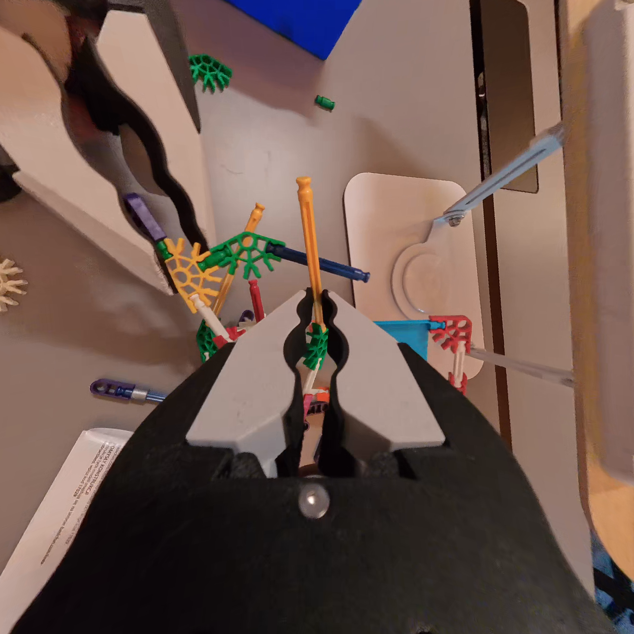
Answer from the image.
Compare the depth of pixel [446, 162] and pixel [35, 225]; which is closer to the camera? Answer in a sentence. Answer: In the depth comparison of pixel [446, 162] and pixel [35, 225], the closer one is pixel [35, 225].
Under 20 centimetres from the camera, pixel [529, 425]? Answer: no
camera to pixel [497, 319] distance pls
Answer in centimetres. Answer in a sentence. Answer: The distance between the camera and pixel [497, 319] comes out to 33 centimetres.
